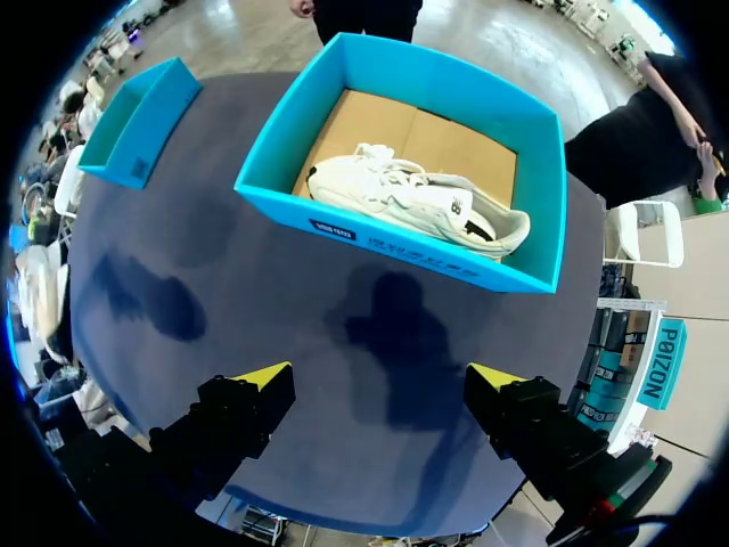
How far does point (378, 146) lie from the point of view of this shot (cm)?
about 25.9 centimetres
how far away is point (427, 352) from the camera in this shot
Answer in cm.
about 35.1 centimetres
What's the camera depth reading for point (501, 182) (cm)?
about 36.4 centimetres
